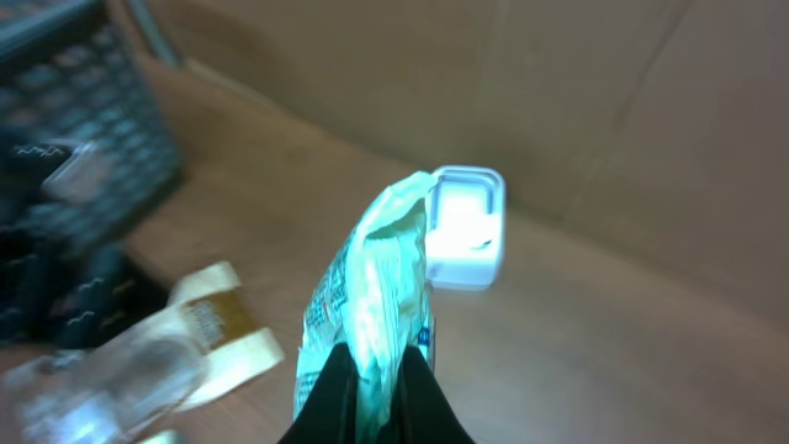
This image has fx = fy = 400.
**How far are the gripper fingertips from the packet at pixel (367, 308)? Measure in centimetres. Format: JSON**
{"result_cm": 1.7}

